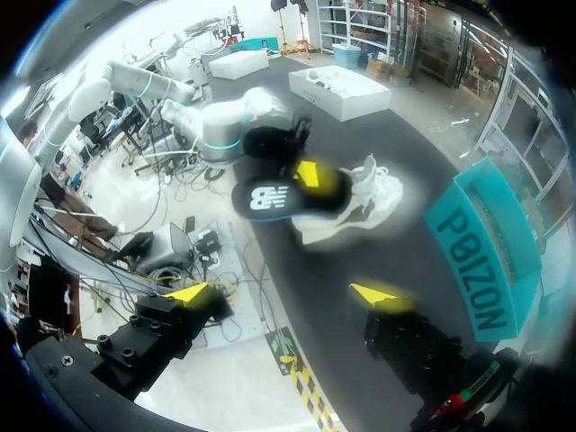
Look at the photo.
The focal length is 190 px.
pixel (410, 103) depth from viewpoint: 199 centimetres
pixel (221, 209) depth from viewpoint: 141 centimetres
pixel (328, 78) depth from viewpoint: 65 centimetres
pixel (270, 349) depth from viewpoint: 90 centimetres
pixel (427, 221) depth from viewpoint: 38 centimetres
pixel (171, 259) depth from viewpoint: 98 centimetres
